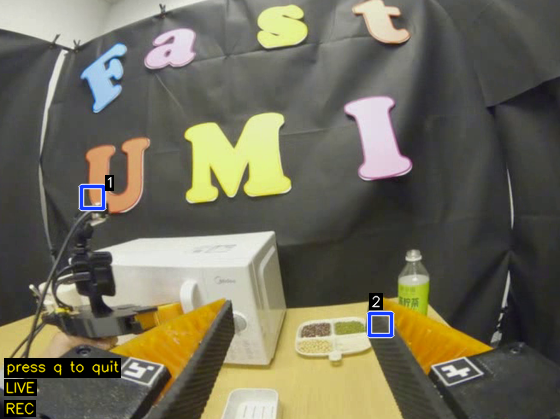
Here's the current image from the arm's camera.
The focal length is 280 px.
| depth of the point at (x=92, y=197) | 91.7cm |
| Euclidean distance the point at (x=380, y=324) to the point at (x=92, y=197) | 113.5cm |
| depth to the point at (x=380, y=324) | 12.4cm |
